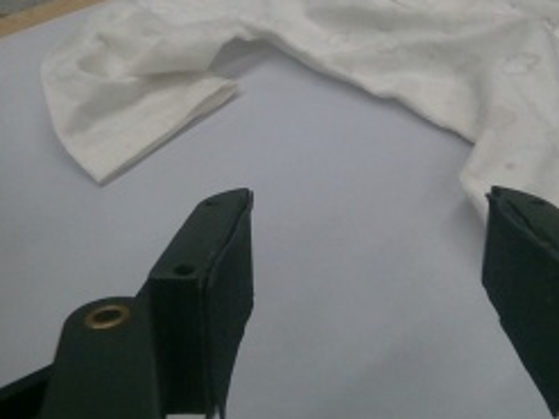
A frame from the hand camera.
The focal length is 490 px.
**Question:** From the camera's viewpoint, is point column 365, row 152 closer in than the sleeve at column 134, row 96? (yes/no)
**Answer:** Yes.

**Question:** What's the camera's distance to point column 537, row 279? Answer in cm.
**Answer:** Maybe 8 cm.

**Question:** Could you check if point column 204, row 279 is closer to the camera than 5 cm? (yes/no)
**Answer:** No.

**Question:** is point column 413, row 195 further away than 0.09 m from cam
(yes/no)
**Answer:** Yes.

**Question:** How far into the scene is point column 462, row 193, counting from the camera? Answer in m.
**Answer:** 0.19 m from the camera.

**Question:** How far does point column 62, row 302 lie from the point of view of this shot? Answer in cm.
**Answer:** It's 19 cm away.

